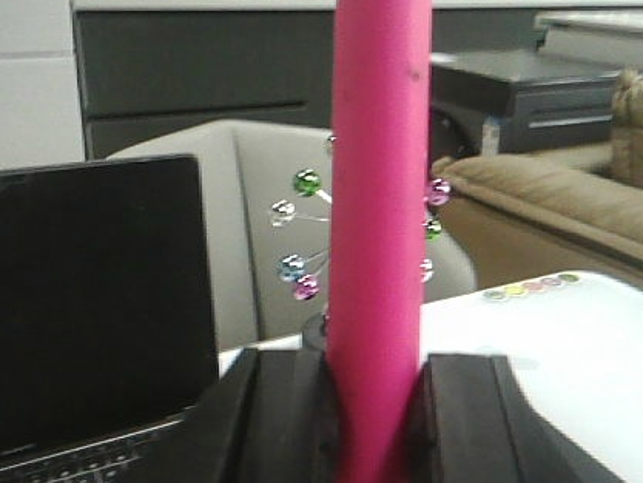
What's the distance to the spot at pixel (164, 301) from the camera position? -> 2.0 feet
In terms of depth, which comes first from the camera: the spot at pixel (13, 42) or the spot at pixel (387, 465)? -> The spot at pixel (387, 465)
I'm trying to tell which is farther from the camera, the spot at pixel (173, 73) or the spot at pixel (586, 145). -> The spot at pixel (173, 73)
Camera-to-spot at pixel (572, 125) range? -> 6.3 feet
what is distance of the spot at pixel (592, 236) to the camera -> 4.5 feet
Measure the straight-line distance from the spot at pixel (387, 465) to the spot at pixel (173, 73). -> 10.7 feet
